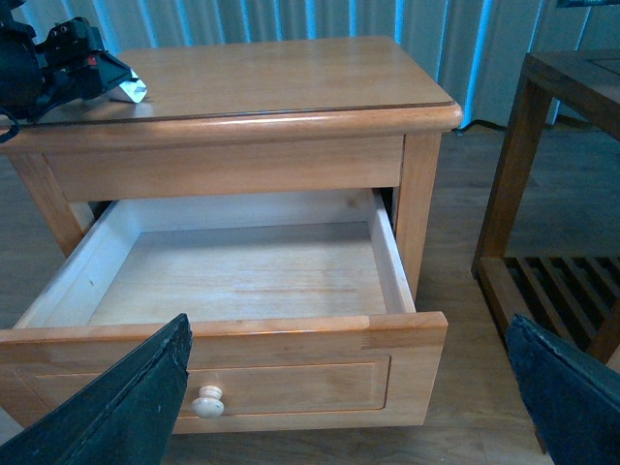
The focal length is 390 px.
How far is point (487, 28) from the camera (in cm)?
137.8
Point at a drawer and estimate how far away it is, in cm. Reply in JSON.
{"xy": [287, 281], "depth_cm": 46.8}
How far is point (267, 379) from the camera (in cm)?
30.7
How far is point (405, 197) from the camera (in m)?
0.43
